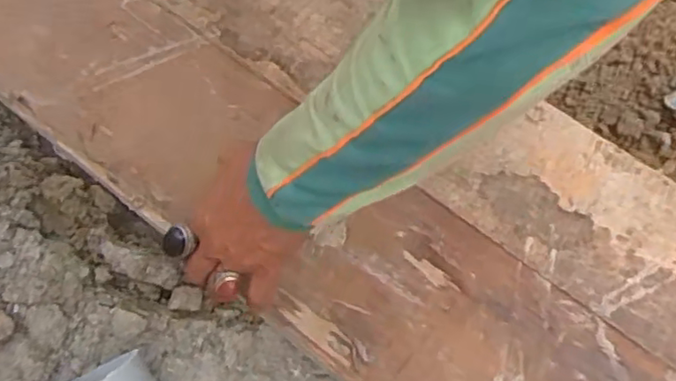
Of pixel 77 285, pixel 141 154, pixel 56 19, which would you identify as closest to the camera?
pixel 77 285

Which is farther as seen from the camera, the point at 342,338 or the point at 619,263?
the point at 619,263

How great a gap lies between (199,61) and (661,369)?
1.768 ft

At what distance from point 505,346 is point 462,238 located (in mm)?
107

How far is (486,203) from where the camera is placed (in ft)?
2.158

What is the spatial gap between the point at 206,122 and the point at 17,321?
25.9 cm

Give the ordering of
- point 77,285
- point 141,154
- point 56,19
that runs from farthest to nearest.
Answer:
1. point 56,19
2. point 141,154
3. point 77,285

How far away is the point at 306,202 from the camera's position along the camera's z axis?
42.9 centimetres

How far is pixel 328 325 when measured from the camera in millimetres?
578

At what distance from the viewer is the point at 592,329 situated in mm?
610

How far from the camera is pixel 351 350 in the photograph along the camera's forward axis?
0.569m

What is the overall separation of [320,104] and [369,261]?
0.262 meters

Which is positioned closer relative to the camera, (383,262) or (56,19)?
(383,262)

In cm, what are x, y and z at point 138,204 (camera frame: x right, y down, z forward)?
(-19.2, 1.3, 59.9)

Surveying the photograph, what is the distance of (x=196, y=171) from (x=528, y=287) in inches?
13.24

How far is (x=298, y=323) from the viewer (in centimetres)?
57.7

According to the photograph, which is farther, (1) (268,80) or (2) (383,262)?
(1) (268,80)

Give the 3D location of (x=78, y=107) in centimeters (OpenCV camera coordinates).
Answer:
(-27.1, -8.6, 64.2)

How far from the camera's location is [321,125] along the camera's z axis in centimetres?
37.4

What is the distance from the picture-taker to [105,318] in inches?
22.42

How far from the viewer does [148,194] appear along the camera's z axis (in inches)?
23.90

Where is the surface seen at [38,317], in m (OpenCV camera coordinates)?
(-0.268, 0.114, 0.552)

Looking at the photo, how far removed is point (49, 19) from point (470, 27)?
0.602 metres
